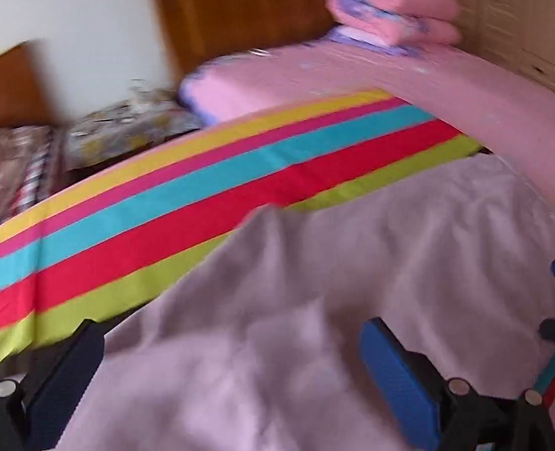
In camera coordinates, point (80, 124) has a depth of 114 centimeters.
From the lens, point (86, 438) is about 15 centimeters away.
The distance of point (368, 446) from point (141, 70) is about 159 centimeters.
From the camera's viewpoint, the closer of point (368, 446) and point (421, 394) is point (421, 394).
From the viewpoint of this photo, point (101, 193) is 39 centimeters away.
